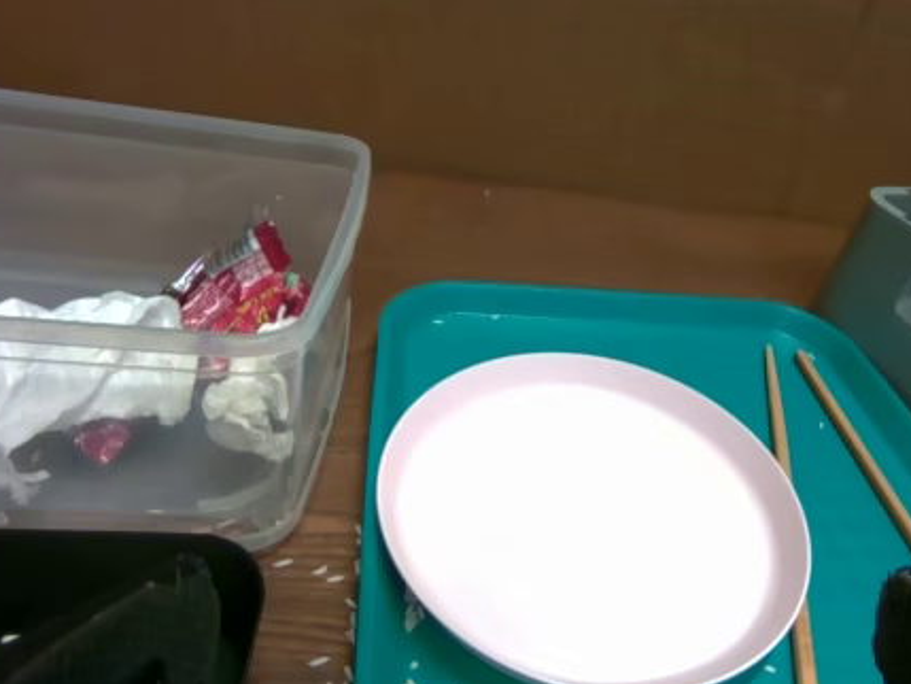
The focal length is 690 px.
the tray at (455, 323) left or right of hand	Left.
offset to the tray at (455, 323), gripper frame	Left: 5.7 cm, down: 9.7 cm, forward: 31.0 cm.
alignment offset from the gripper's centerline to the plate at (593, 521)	Right: 1.9 cm, down: 13.2 cm.
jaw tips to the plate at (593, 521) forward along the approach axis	17.2 cm.
